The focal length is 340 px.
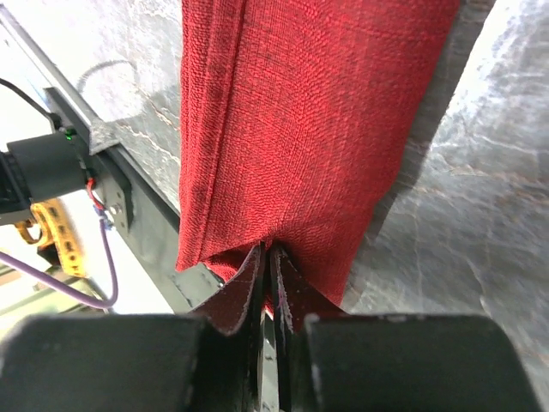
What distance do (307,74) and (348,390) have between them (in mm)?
87

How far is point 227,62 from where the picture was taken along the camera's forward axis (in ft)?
0.38

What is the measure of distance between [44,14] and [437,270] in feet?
1.28

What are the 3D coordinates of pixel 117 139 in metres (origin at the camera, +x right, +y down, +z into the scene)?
(-0.139, -0.060, 0.298)

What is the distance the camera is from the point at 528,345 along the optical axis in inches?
1.29

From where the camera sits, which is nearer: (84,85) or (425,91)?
(425,91)

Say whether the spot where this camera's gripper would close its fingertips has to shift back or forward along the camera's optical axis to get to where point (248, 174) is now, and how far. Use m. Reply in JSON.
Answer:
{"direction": "back", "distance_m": 0.019}

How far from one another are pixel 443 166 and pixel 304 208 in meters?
0.04

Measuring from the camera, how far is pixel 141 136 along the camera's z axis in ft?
0.80

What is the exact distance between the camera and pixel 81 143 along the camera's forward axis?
0.33 m

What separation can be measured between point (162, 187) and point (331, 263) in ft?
0.54

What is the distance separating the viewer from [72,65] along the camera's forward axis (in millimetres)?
305

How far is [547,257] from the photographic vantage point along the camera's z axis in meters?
0.08

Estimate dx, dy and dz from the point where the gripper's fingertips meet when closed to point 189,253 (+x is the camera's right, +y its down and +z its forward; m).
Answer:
(-0.038, 0.001, 0.010)

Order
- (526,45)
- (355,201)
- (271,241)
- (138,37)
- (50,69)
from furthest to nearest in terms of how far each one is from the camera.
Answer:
(50,69)
(138,37)
(271,241)
(355,201)
(526,45)

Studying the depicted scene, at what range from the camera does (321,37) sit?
3.63 inches

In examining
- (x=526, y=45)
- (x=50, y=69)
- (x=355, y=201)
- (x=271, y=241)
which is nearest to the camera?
(x=526, y=45)

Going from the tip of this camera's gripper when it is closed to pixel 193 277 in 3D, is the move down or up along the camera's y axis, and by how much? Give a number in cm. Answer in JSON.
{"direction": "down", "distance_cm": 3.5}

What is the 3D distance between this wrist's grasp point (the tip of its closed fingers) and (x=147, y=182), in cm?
16.9

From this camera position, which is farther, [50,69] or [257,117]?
[50,69]

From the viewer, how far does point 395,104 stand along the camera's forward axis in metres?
0.09

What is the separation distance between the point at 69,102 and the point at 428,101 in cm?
37.8

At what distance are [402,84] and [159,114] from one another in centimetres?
16.4

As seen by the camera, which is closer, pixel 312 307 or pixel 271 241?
pixel 312 307

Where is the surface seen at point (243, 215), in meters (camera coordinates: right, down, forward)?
(-0.012, 0.003, 0.140)

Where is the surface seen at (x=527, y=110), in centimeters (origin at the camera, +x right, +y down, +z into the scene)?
(5.7, -2.2, 7.4)

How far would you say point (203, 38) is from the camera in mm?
112
